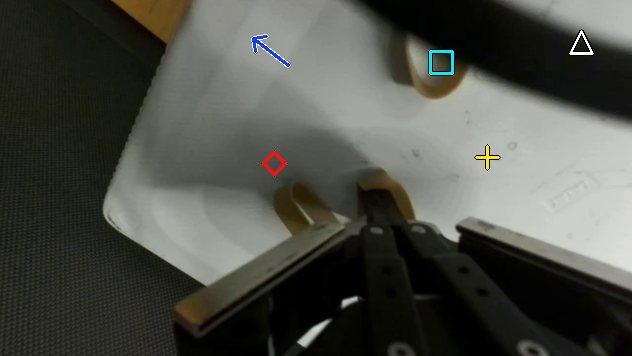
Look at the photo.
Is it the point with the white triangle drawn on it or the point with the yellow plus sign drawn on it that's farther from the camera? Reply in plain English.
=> The point with the yellow plus sign drawn on it, by depth.
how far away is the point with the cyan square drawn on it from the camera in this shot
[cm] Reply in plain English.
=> Maybe 13.2 cm.
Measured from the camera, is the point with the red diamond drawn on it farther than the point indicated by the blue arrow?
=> Yes
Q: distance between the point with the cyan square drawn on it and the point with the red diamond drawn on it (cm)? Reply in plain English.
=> About 8.4 cm.
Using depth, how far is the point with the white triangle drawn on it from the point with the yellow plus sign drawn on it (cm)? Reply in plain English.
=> Roughly 5.0 cm in a straight line.
